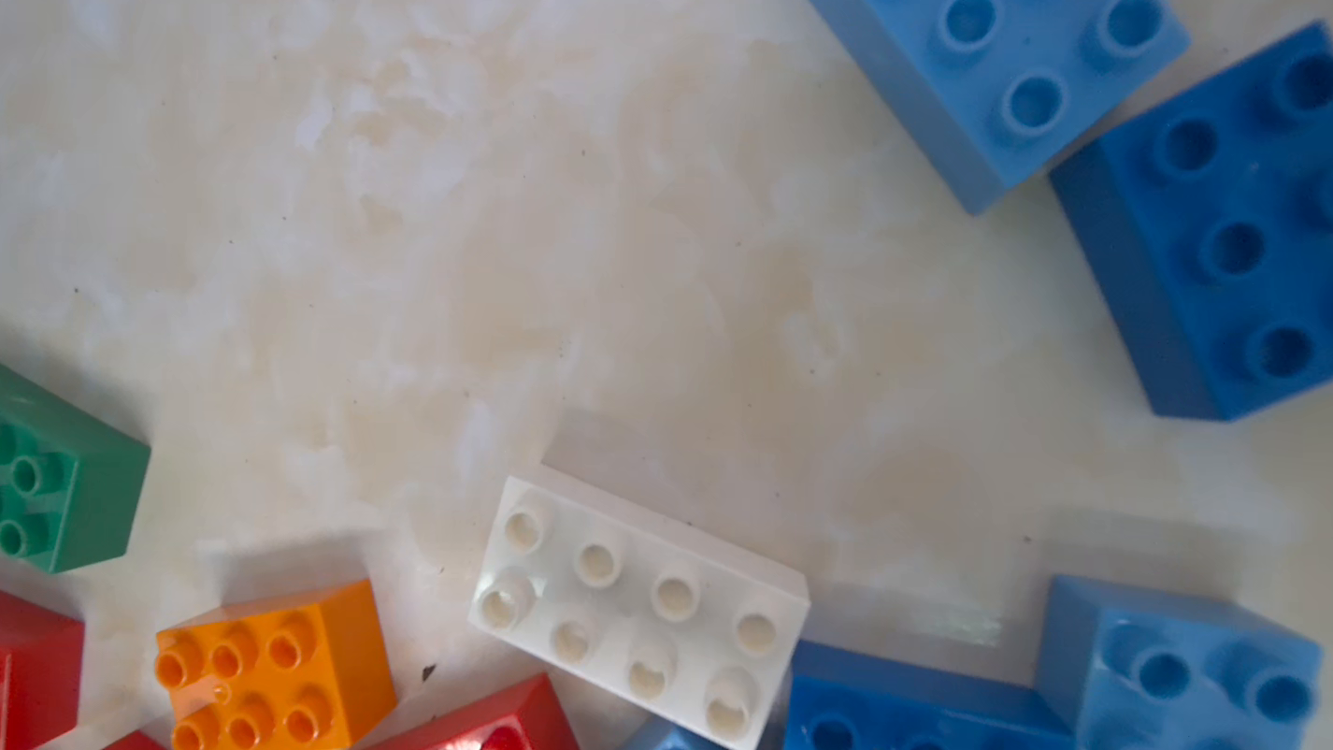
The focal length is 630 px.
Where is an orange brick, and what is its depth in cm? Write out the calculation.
Location: (274, 671)
Opposite edges: (170, 698), (386, 659)
Size in pixels = √((386 − 170)² + (698 − 659)²) = 219 px
Real size ≈ 5.3 cm
Distance from the camera = focal length × real size / size in pixels = 630 × 5.3 / 219 = 15.2 cm
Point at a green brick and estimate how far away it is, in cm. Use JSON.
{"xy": [37, 477], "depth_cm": 15.2}
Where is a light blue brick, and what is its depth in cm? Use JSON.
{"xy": [1003, 24], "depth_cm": 10.4}
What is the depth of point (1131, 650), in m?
0.106
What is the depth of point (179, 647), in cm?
14.9
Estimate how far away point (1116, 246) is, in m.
0.110
